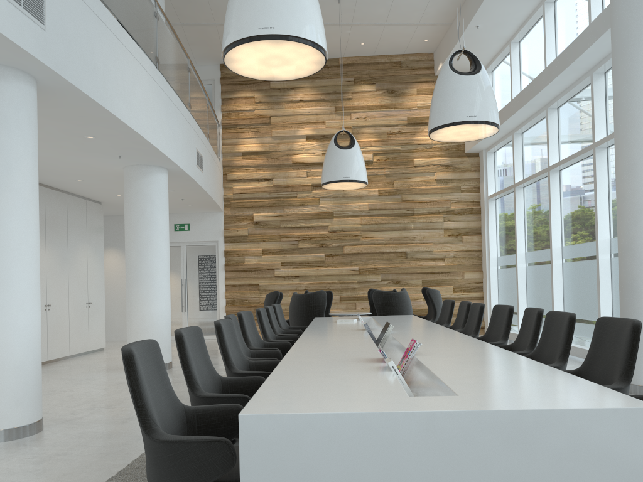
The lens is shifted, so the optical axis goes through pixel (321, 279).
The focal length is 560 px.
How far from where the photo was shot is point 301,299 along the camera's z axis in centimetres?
910

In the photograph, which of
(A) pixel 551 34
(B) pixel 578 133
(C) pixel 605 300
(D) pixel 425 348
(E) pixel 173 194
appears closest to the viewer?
(D) pixel 425 348

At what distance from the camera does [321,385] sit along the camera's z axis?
2571 mm

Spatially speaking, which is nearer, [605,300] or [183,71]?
[605,300]

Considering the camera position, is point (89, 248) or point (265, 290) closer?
point (89, 248)

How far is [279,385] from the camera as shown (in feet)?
8.52

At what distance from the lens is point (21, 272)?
15.3 feet

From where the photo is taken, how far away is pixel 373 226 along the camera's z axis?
13.2 m

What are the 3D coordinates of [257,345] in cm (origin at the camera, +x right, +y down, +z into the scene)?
(-67, 68, 576)

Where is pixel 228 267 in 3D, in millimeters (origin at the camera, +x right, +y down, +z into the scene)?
(-2239, -287, 13460)

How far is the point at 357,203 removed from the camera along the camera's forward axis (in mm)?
13308

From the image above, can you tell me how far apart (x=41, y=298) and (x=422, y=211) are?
27.1 feet

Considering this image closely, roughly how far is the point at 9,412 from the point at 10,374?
0.31m

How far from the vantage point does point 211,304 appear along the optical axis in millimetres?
13644

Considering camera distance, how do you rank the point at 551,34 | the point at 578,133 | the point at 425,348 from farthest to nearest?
the point at 551,34
the point at 578,133
the point at 425,348

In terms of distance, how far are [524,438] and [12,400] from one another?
420 cm

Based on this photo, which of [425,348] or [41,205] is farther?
[41,205]

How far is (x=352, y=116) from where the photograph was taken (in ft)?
43.7

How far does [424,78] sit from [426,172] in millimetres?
2222

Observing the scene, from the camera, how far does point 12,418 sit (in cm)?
458

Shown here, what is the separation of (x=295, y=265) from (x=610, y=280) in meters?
7.20

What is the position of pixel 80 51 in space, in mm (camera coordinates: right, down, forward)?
(-2265, -2150, 5238)

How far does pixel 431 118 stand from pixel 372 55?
717 centimetres
